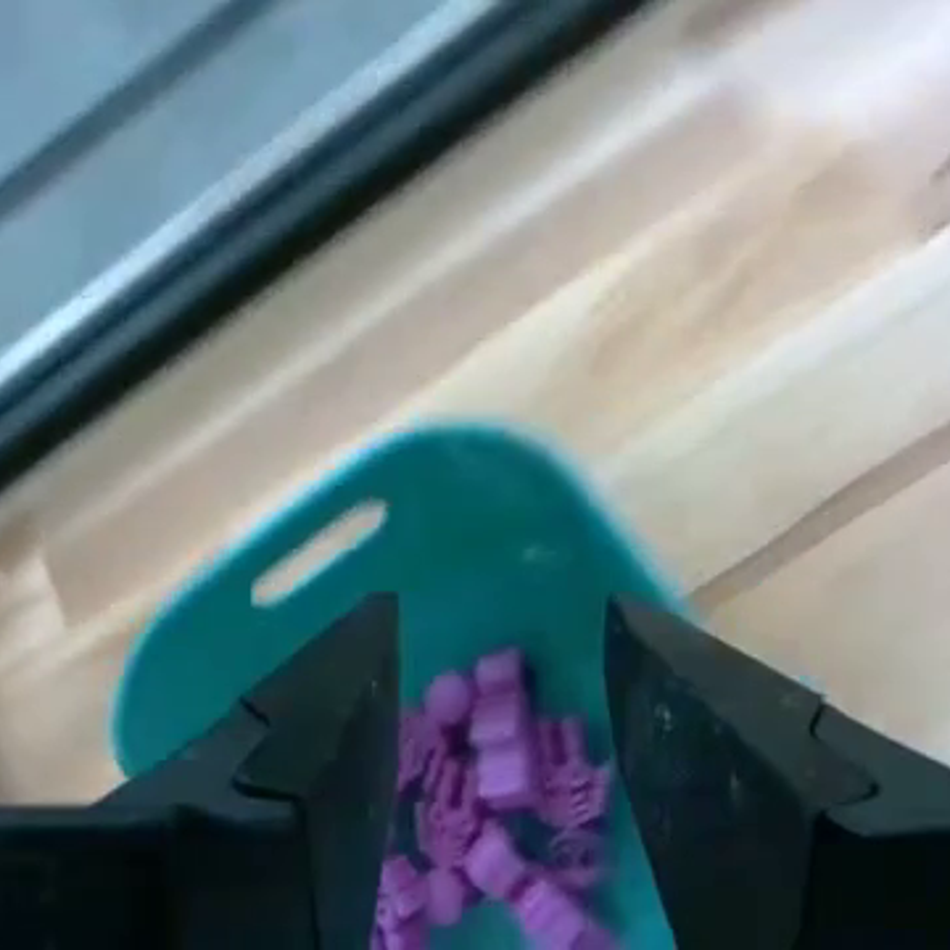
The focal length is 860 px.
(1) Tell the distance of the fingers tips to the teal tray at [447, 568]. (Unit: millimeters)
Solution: About 89 mm.
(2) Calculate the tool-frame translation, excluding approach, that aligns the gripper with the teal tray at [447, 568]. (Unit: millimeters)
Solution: Left: 6 mm; down: 31 mm.
